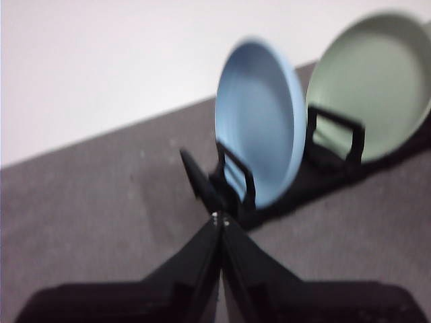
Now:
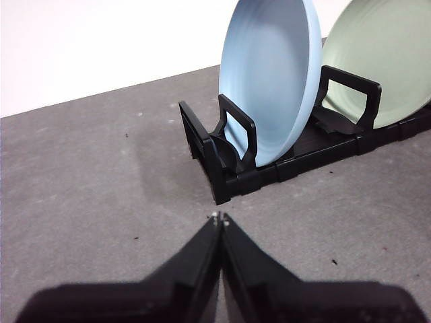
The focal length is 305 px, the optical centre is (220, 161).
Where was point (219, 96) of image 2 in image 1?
[217, 140]
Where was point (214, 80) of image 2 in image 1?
[209, 115]
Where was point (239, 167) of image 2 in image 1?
[240, 209]
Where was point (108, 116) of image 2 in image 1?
[112, 158]
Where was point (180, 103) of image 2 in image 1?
[181, 151]
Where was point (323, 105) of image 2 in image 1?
[313, 141]
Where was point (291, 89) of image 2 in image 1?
[283, 134]
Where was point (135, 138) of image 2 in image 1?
[140, 180]
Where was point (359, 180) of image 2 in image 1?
[353, 212]
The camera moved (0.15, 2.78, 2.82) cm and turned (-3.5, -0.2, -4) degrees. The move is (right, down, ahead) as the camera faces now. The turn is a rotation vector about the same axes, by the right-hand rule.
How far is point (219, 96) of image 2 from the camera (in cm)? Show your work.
In image 1: (217, 140)
Lens distortion: small
Without the rotation = (217, 140) rotated by (3.5, 0.2, 4) degrees = (220, 121)
Shift in y = 121 - 96 = 25 px
Pixels from centre = 121 - 161 = -40 px
Depth = (focal length * move down - pixels from centre * move ahead) / shift = (305 * 2.78 - (-40) * 2.82) / 25 = (847.9 - (-112.8)) / 25 = 960.7 / 25 = 38.4 cm
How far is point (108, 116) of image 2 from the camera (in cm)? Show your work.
In image 1: (112, 158)
Lens distortion: small
Without the rotation = (112, 158) rotated by (3.5, 0.2, 4) degrees = (114, 132)
Shift in y = 132 - 116 = 16 px
Pixels from centre = 132 - 161 = -29 px
Depth = (focal length * move down - pixels from centre * move ahead) / shift = (305 * 2.78 - (-29) * 2.82) / 16 = (847.9 - (-81.78)) / 16 = 929.68 / 16 = 58.1 cm
